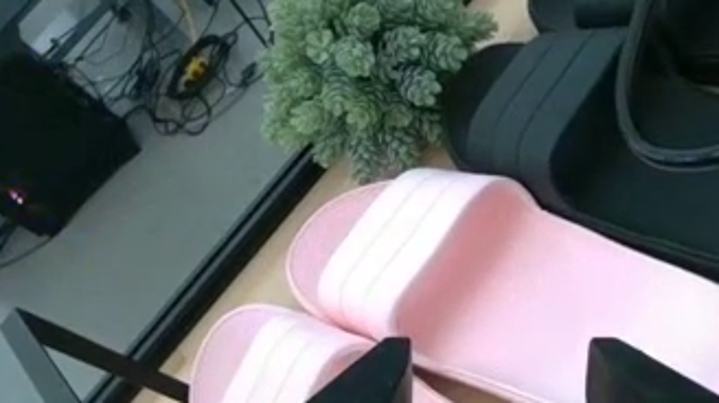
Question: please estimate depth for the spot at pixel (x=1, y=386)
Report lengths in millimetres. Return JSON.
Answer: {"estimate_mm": 2257}

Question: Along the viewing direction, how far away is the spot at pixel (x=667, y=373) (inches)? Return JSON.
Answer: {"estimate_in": 3.4}

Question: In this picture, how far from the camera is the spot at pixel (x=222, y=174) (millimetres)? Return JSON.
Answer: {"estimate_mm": 2254}

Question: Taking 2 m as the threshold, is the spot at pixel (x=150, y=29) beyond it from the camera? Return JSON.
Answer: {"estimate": true}

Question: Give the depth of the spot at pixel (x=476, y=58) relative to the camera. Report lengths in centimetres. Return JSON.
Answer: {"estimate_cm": 42.4}

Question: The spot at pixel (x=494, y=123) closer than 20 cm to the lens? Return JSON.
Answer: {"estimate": false}

